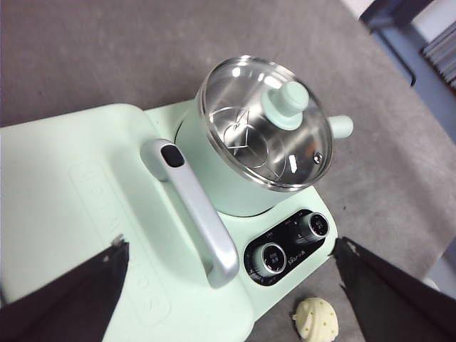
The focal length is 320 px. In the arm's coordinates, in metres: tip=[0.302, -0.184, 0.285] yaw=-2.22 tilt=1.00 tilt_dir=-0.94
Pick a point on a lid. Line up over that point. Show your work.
Lid: at (292, 142)
Where the gripper would land: (147, 320)
Gap right in the image ≈ 0.124 m
Gap up in the image ≈ 0.181 m
Image right, in the arm's axes = (cos(yaw), sin(yaw)) = (cos(-2.22), sin(-2.22)) = (-0.605, -0.797)
Image up, in the arm's axes = (-sin(yaw), cos(yaw)) = (0.797, -0.605)
Move = gap right * image right + gap up * image up = 0.124 * (-0.605, -0.797) + 0.181 * (0.797, -0.605) = (0.069, -0.208) m
Goal = tip + move = (0.302, -0.184) + (0.069, -0.208) = (0.371, -0.392) m
Distance to move = sqrt(0.069^2 + (-0.208)^2) = 0.219 m
Lined up already (within 0.02 m)? 0.219 >= 0.02, so no
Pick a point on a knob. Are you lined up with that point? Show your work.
Knob: at (269, 258)
Where the gripper would land: (147, 320)
Gap right in the image ≈ 0.120 m
Gap up in the image ≈ 0.068 m
Image right, in the arm's axes = (cos(yaw), sin(yaw)) = (cos(-2.22), sin(-2.22)) = (-0.605, -0.797)
Image up, in the arm's axes = (-sin(yaw), cos(yaw)) = (0.797, -0.605)
Move = gap right * image right + gap up * image up = 0.120 * (-0.605, -0.797) + 0.068 * (0.797, -0.605) = (-0.018, -0.137) m
Goal = tip + move = (0.302, -0.184) + (-0.018, -0.137) = (0.284, -0.321) m
Distance to move = sqrt((-0.018)^2 + (-0.137)^2) = 0.138 m
Lined up (within 0.02 m)? 0.138 >= 0.02, so no
